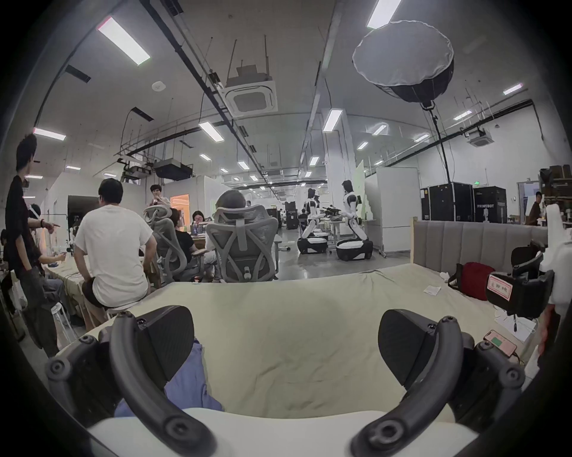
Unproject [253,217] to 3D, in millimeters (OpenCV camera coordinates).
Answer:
(-230, -77, 1156)

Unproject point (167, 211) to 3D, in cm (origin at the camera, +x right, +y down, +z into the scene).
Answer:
(-111.9, -16.2, 134.8)

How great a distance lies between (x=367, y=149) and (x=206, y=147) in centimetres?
739.0

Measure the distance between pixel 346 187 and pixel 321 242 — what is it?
4.632ft

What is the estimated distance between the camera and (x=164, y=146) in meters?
5.660

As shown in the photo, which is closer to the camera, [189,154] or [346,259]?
[346,259]

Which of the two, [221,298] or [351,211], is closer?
[221,298]

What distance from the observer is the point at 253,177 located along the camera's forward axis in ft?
25.821

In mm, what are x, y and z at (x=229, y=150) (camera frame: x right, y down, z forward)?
(-2514, -3520, 6765)

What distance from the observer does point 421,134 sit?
5.585 meters

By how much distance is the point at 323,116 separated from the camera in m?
5.490

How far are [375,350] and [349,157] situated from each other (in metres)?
6.401

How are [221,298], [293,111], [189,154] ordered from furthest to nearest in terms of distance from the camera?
[189,154], [293,111], [221,298]

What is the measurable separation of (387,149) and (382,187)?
5776 mm

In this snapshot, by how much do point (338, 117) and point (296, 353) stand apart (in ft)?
15.603

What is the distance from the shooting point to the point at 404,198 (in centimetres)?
283.3

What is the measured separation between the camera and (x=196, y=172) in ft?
22.513

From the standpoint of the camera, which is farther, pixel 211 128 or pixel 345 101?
pixel 345 101

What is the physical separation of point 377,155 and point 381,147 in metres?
0.466

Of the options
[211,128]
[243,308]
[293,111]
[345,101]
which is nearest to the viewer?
[243,308]

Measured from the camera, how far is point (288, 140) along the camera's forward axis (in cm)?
714.8

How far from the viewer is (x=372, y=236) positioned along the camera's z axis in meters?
3.498

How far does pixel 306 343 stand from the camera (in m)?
0.505
